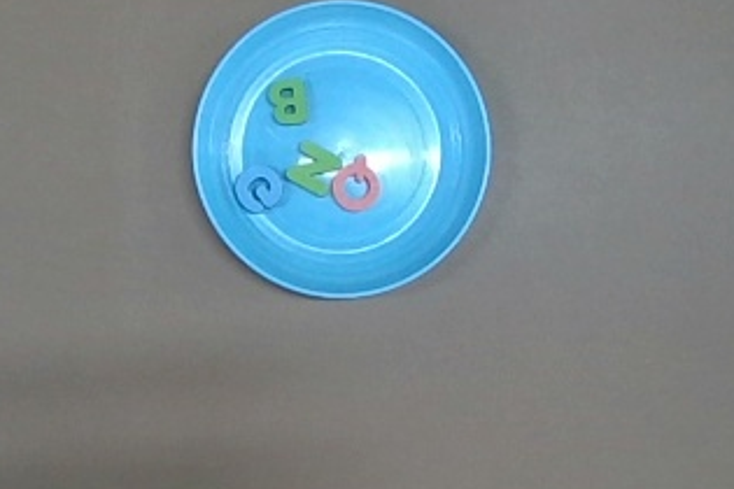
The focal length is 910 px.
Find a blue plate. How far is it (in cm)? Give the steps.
Position in the image: (343, 131)
Edges: (194, 149), (490, 149)
Apparent size = 490 - 194 = 296 px
Real size ~ 19.7 cm
Depth = focal length * real size / apparent size = 910 * 19.7 / 296 = 60.6 cm
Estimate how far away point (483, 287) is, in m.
0.628
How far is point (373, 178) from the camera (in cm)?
61.7
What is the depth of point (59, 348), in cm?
62.7
